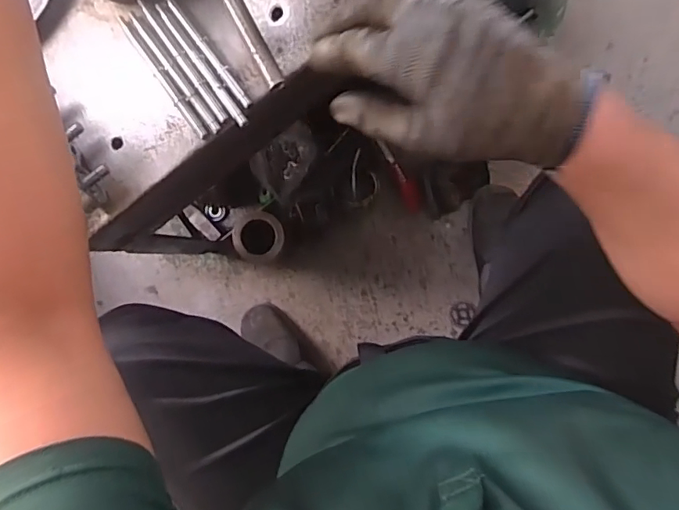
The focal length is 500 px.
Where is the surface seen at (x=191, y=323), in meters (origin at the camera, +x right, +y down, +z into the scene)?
(-0.181, 0.084, 0.613)

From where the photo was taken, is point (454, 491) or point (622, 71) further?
point (622, 71)

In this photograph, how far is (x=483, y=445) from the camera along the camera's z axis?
329 millimetres

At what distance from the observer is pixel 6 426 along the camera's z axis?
0.862 feet

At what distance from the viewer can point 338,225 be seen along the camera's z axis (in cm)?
95.6

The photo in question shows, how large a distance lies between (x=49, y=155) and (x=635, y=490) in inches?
15.39

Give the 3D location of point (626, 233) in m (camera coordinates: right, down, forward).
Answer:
(0.205, -0.016, 0.366)

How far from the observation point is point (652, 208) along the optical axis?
0.34 m

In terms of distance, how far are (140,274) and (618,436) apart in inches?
35.22

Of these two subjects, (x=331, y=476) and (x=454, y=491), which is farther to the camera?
(x=331, y=476)

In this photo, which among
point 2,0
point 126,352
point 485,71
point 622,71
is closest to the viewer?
point 485,71

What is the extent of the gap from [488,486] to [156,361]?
0.34 metres

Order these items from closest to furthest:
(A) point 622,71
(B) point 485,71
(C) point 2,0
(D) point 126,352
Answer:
(B) point 485,71, (C) point 2,0, (D) point 126,352, (A) point 622,71

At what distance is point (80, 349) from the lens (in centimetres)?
30.5

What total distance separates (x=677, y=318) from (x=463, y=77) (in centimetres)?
26.8

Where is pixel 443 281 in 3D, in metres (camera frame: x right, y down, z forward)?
(0.193, 0.050, 0.946)

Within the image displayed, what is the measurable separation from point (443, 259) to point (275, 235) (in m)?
0.32

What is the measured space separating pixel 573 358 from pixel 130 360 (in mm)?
424

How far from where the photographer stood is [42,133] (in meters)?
0.32

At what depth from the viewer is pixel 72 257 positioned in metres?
0.33

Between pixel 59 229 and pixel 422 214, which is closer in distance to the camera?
pixel 59 229

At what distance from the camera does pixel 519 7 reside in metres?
0.90

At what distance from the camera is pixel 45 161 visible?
12.42 inches
